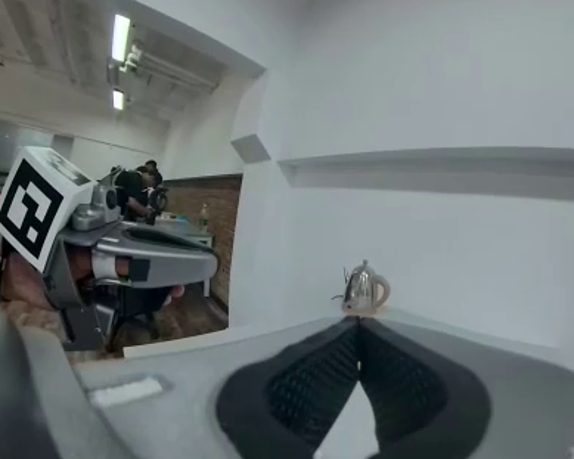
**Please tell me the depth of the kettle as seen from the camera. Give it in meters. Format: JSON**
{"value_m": 0.852}

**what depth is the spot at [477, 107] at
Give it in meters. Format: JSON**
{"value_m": 0.472}

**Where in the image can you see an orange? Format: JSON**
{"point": null}

